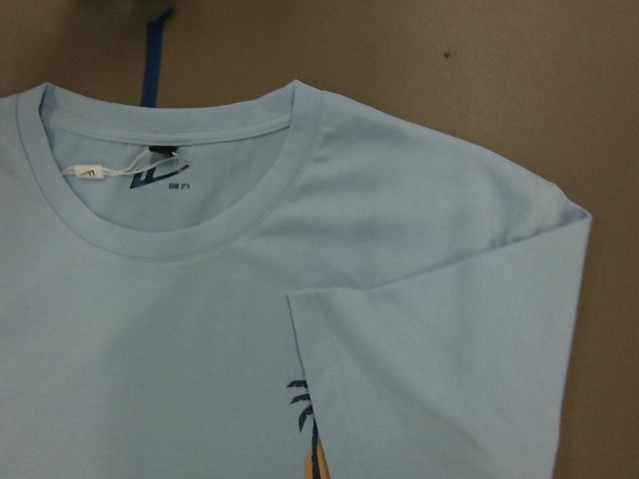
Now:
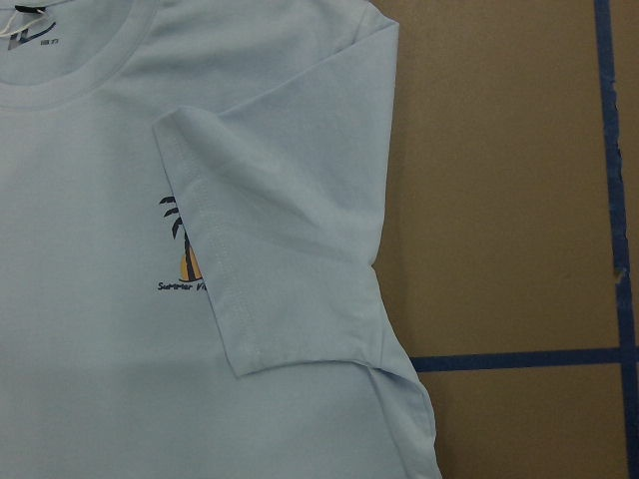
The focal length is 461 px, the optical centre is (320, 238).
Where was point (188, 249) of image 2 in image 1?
[315, 446]
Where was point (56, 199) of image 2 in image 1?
[168, 369]
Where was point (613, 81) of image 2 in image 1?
out of view
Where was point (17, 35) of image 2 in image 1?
[142, 174]
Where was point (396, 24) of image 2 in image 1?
[589, 216]
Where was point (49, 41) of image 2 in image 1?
[178, 185]
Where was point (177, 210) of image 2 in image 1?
[307, 397]
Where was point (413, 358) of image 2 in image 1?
out of view
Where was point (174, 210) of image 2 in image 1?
[303, 396]
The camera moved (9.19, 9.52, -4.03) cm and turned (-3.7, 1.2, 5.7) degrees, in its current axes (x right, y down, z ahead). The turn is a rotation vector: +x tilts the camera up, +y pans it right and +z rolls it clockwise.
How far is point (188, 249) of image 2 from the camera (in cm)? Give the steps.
In image 1: (315, 446)
Lens distortion: small
Corrected for the turn = (315, 446) rotated by (3.7, -1.2, -5.7) degrees = (324, 411)
Shift in y = 411 - 249 = 162 px
Pixels from centre = 411 - 238 = 173 px
Depth = (focal length * move down - pixels from centre * move ahead) / shift = (461 * 9.52 - 173 * (-4.03)) / 162 = (4388.72 - (-697.19)) / 162 = 5085.91 / 162 = 31.4 cm
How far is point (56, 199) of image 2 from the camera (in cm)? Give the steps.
In image 1: (168, 369)
Lens distortion: small
Corrected for the turn = (168, 369) rotated by (3.7, -1.2, -5.7) degrees = (172, 353)
Shift in y = 353 - 199 = 154 px
Pixels from centre = 353 - 238 = 115 px
Depth = (focal length * move down - pixels from centre * move ahead) / shift = (461 * 9.52 - 115 * (-4.03)) / 154 = (4388.72 - (-463.45)) / 154 = 4852.17 / 154 = 31.5 cm
